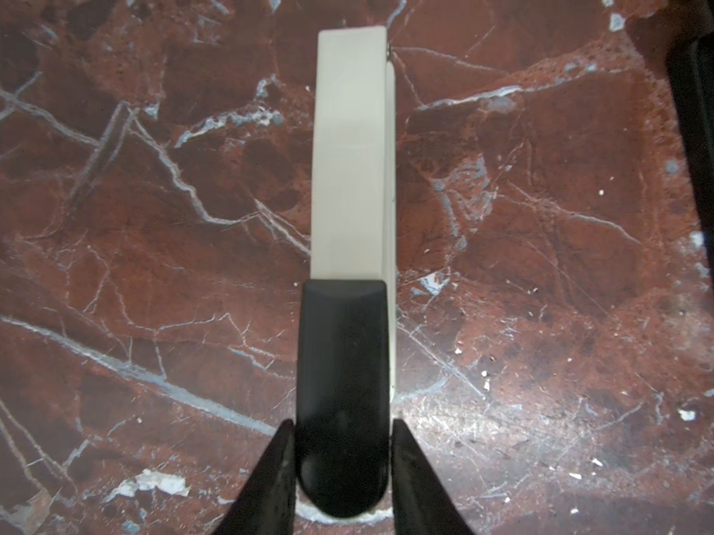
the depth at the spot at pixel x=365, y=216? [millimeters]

about 94 mm

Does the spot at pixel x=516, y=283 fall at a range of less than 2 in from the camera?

no

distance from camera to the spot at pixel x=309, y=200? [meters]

about 0.142 m

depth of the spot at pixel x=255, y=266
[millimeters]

about 148 mm

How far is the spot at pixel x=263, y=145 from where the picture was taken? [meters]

about 0.141 m

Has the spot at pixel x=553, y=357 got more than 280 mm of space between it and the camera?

no

